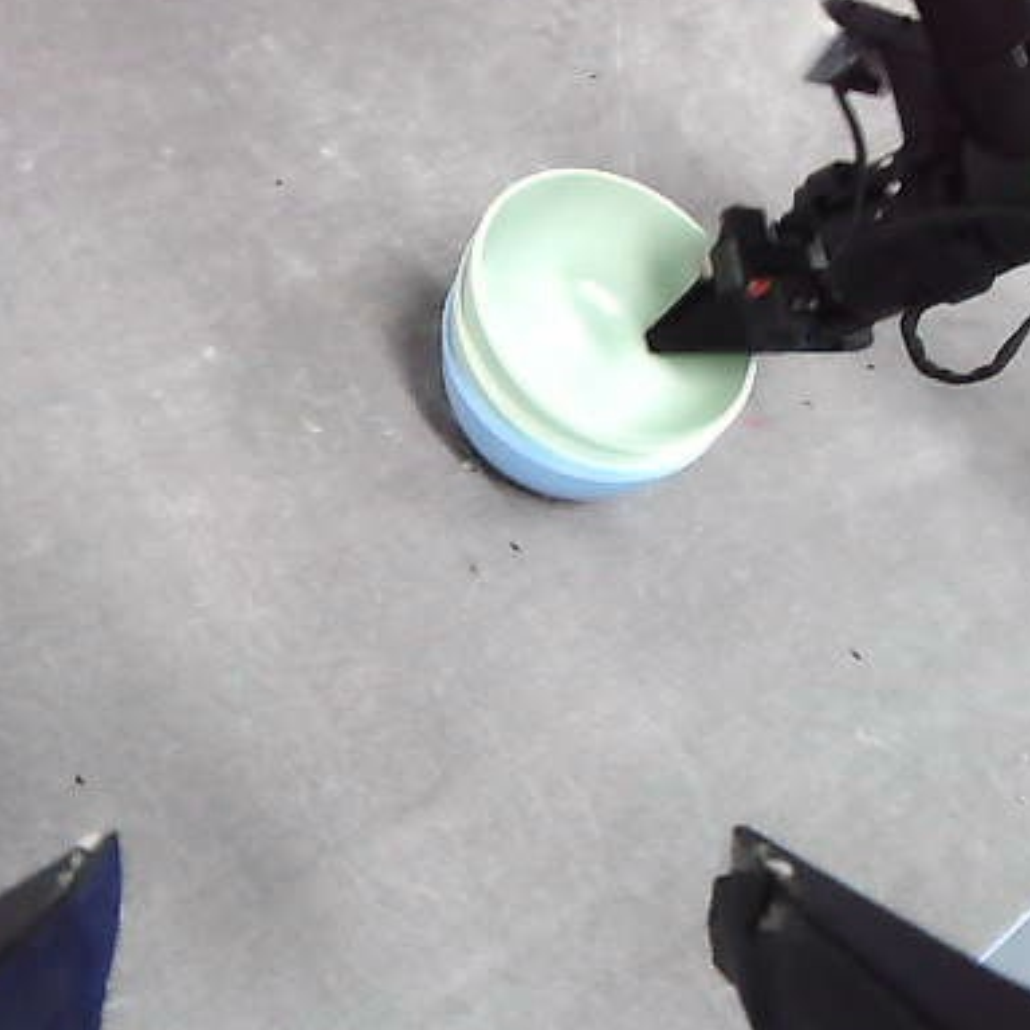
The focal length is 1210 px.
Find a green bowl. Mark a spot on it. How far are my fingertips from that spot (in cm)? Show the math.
Where the fingertips would meet: pixel (421, 872), depth ≈ 13.3 cm
Green bowl: pixel (578, 261), depth ≈ 57.5 cm
Ahead = object depth - fingertip depth = 57.5 - 13.3 = 44.2 cm
Right of the fingertips ≈ 7.4 cm
Down from the fingertips ≈ -19.9 cm
Straight-line distance = sqrt(ahead^2 + right^2 + down^2) = sqrt(44.2^2 + 7.4^2 + (-19.9)^2) = 49.0 cm
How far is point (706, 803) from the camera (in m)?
0.52
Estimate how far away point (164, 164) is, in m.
0.63
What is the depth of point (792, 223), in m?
0.50
